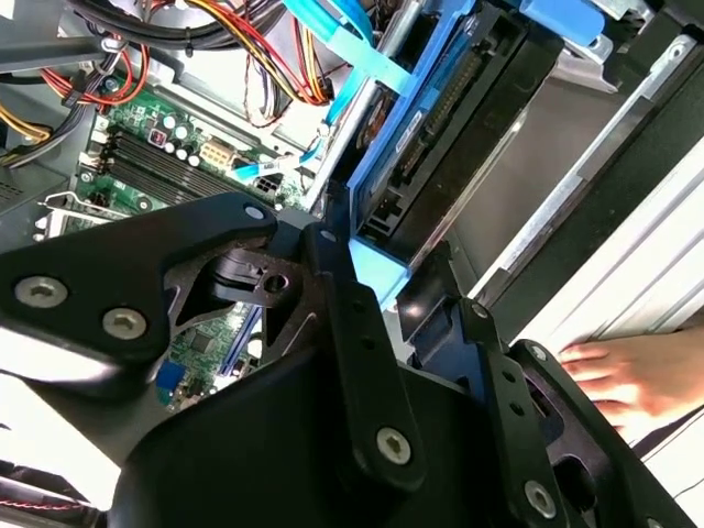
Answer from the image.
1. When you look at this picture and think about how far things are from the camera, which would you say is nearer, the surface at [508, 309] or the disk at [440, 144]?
Weighing the surface at [508, 309] against the disk at [440, 144] for camera distance, the nearer is the disk at [440, 144].
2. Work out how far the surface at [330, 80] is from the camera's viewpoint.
The surface at [330, 80] is at a depth of 286 mm.
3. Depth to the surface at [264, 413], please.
The surface at [264, 413] lies at roughly 67 mm from the camera.
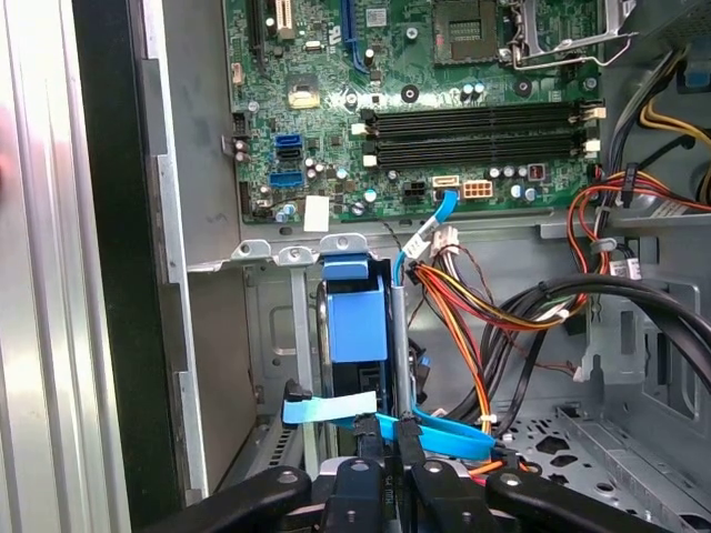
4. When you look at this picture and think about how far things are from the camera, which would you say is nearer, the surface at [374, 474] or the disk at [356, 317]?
Weighing the surface at [374, 474] against the disk at [356, 317] for camera distance, the nearer is the surface at [374, 474].
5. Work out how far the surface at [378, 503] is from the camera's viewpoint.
The surface at [378, 503] is at a depth of 93 mm.
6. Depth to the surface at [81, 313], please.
The surface at [81, 313] lies at roughly 336 mm from the camera.
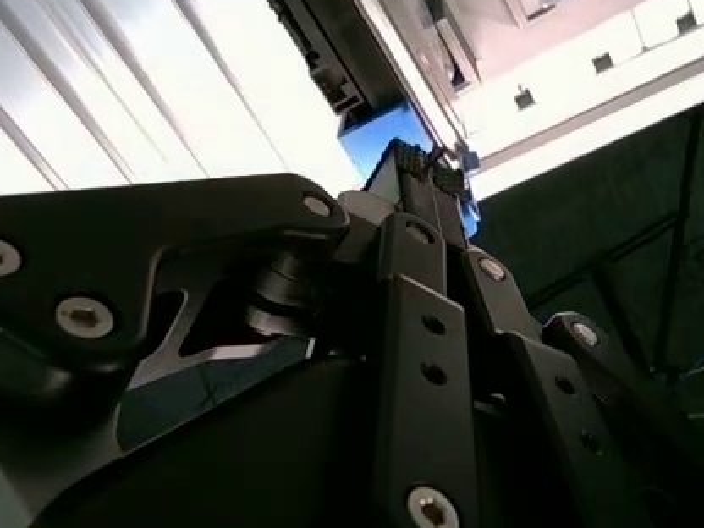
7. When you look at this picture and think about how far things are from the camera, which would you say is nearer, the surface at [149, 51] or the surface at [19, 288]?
Weighing the surface at [149, 51] against the surface at [19, 288] for camera distance, the nearer is the surface at [19, 288].
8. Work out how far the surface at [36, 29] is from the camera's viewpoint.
The surface at [36, 29] is at a depth of 319 mm.
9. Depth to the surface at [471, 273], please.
The surface at [471, 273] lies at roughly 123 mm from the camera.
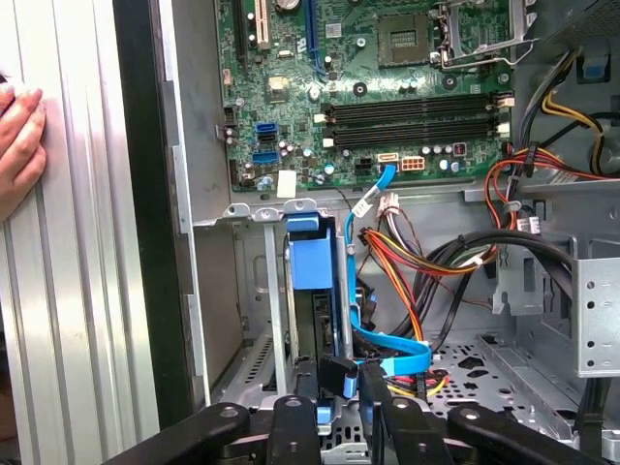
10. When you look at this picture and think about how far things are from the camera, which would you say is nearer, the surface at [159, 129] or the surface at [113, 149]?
Weighing the surface at [159, 129] against the surface at [113, 149] for camera distance, the nearer is the surface at [159, 129].
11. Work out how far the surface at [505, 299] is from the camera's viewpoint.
The surface at [505, 299] is at a depth of 299 mm.
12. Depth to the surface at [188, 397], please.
The surface at [188, 397] lies at roughly 204 mm from the camera.
